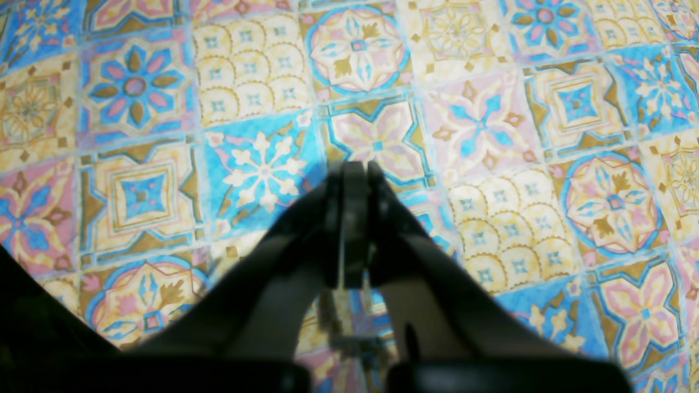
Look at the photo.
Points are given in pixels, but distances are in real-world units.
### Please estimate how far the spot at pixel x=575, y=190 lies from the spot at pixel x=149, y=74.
36.2 cm

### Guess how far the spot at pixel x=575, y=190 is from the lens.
23.9 cm

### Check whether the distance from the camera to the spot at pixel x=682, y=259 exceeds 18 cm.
Yep

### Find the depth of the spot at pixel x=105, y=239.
21.7 cm

